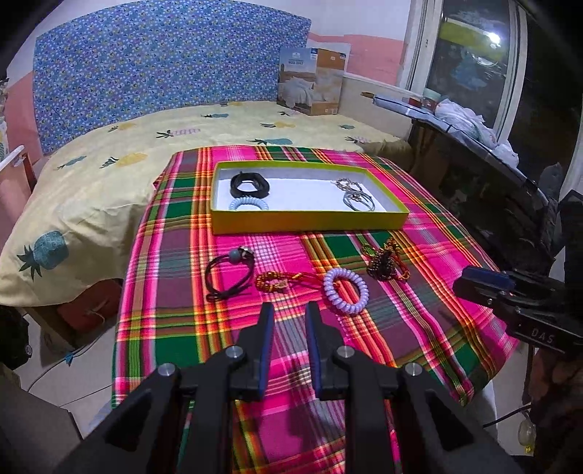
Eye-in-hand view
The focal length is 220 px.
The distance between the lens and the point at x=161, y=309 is 0.173 meters.
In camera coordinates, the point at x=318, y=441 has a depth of 0.115 meters.
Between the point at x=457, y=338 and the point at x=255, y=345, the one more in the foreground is the point at x=255, y=345.
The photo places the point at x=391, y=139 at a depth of 1.133 meters.
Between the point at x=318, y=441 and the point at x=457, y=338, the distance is 0.187 meters.
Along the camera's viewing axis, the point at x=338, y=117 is 1.403 meters out.
